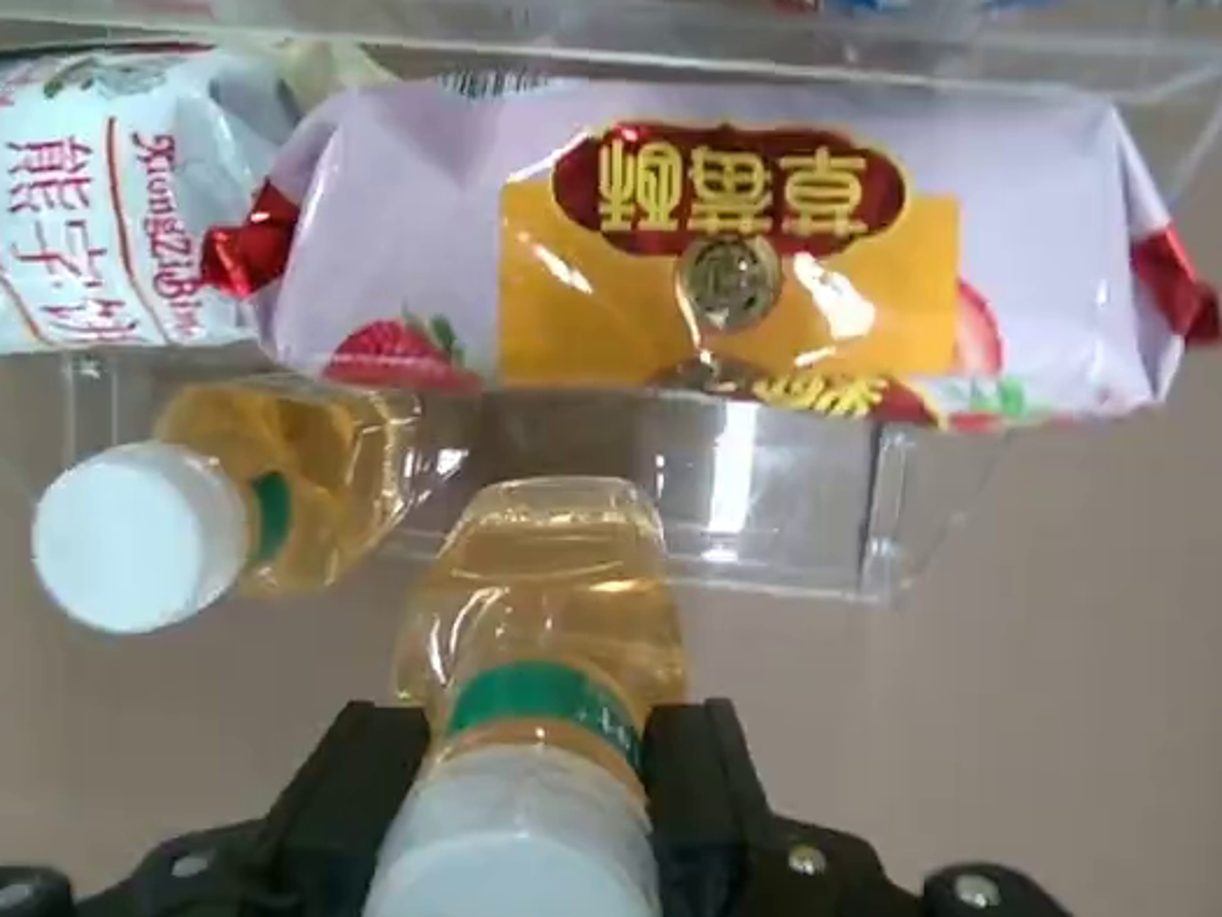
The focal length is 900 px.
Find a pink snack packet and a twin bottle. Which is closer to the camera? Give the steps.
Pink snack packet: at (729, 264), depth ≈ 15.9 cm
Twin bottle: at (219, 520), depth ≈ 19.8 cm
Compare the depths: 15.9 < 19.8
Answer: pink snack packet
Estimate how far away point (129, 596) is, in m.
0.192
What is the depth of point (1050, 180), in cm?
15.9
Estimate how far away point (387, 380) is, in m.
0.169
